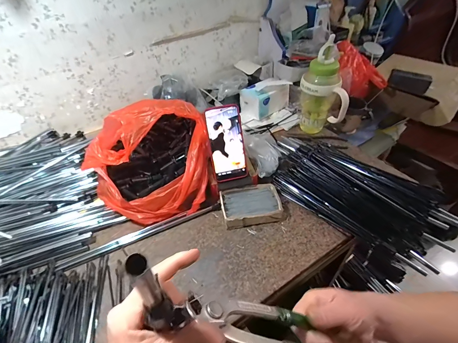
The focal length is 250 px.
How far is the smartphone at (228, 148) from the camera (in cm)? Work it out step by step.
Edge pixels: (220, 106), (233, 180)
Actual span across the view ≈ 16.6 cm
Span in the image = √((233 - 220)² + (180 - 106)²) = 75 px
Depth = focal length · actual span / span in the image = 250 · 16.6 / 75 = 55.3 cm
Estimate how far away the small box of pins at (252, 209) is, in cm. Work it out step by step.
Edge pixels: (222, 211), (281, 201)
Actual span across the view ≈ 13.6 cm
Span in the image = √((281 - 222)² + (211 - 201)²) = 60 px
Depth = focal length · actual span / span in the image = 250 · 13.6 / 60 = 56.7 cm
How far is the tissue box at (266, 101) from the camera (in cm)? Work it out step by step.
Edge pixels: (240, 106), (292, 84)
Actual span across the view ≈ 18.7 cm
Span in the image = √((292 - 240)² + (106 - 84)²) = 56 px
Depth = focal length · actual span / span in the image = 250 · 18.7 / 56 = 83.5 cm
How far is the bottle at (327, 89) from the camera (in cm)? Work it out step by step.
Edge pixels: (331, 33), (330, 123)
Actual span across the view ≈ 24.7 cm
Span in the image = √((331 - 330)² + (123 - 33)²) = 90 px
Depth = focal length · actual span / span in the image = 250 · 24.7 / 90 = 68.6 cm
